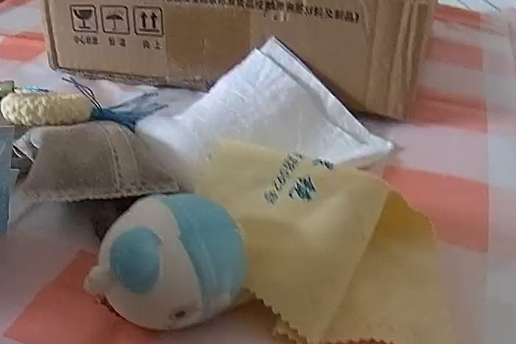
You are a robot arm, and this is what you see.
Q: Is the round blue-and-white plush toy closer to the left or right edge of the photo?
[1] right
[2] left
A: [2] left
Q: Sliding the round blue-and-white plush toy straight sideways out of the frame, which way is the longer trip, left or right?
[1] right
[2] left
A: [1] right
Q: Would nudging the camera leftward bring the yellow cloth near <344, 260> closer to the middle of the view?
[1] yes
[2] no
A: [2] no
